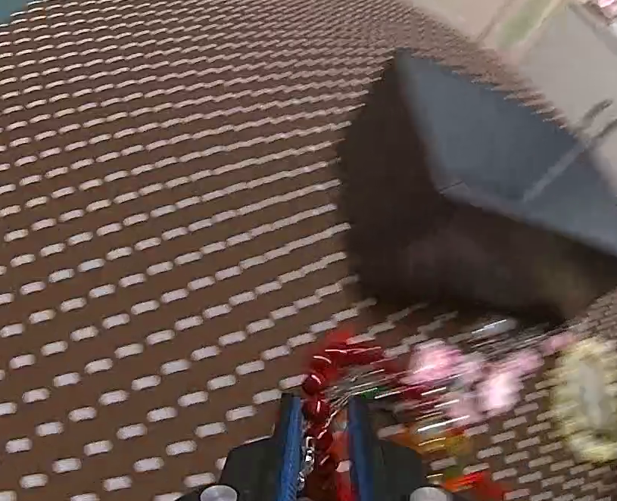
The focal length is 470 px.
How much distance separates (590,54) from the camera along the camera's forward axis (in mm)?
1016

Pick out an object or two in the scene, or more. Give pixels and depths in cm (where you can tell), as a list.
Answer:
- round brown table (113, 229): 16.5 cm
- pale green bead bracelet (590, 396)
- pink bead bracelet (469, 373)
- dark grey open box (484, 184)
- red bead bracelet (333, 411)

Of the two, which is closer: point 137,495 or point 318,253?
point 137,495

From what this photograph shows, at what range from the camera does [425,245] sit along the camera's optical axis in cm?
16.4

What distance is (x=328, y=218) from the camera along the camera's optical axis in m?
0.211

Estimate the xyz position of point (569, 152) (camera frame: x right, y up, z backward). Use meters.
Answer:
(0.157, 0.063, -0.247)

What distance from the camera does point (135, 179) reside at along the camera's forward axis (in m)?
0.182

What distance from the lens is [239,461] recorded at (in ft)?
0.281

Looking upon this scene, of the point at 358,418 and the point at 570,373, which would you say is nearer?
the point at 358,418

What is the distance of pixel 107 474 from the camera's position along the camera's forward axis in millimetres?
116

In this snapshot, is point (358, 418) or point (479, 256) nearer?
point (358, 418)

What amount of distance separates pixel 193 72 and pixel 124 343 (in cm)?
16.0

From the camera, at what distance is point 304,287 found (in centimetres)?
18.4

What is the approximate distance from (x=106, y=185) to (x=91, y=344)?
0.226 ft

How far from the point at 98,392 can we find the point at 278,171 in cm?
12.9

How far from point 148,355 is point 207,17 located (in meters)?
0.233

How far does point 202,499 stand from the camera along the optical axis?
71 millimetres

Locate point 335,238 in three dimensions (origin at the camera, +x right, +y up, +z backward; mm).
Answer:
(12, 5, -205)
